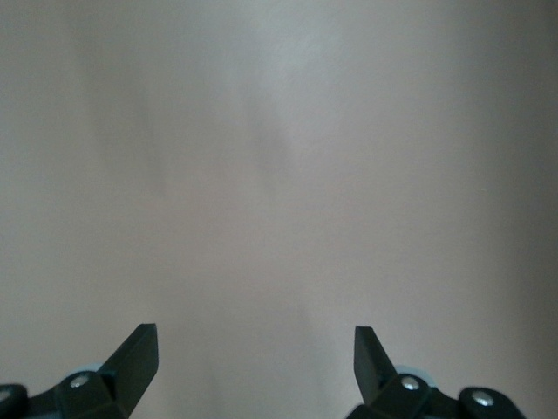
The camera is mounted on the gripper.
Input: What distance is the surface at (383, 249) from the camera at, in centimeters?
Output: 30.5
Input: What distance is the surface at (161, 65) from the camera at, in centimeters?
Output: 29.7
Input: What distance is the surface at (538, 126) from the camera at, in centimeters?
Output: 30.3
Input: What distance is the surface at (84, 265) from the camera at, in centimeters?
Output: 30.2
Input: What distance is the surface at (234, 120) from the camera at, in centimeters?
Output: 29.9
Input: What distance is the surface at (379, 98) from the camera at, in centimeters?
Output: 30.0
